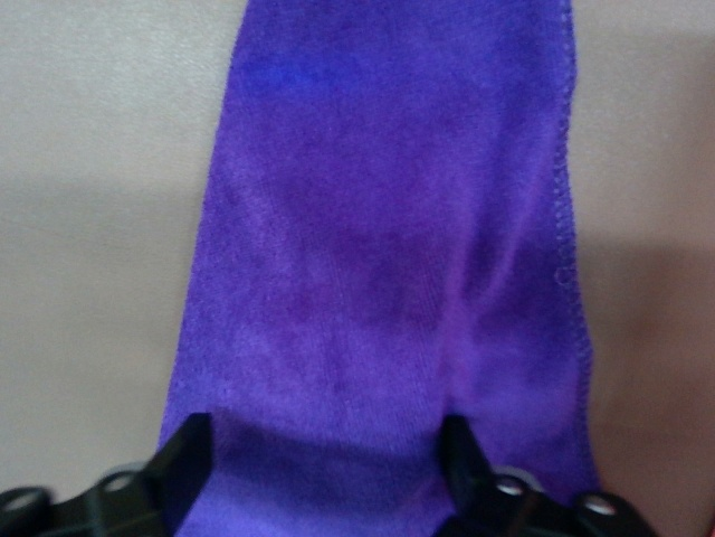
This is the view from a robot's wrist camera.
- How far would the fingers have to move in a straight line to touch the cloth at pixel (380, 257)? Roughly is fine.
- 3in
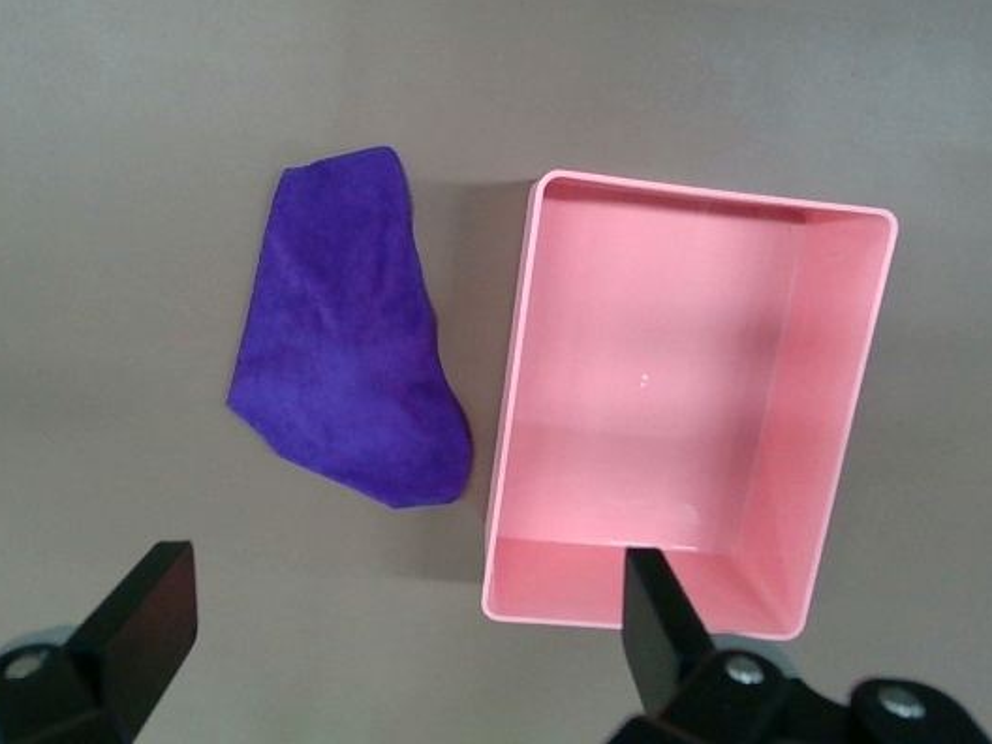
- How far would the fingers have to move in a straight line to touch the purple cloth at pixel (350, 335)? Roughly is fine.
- 16in
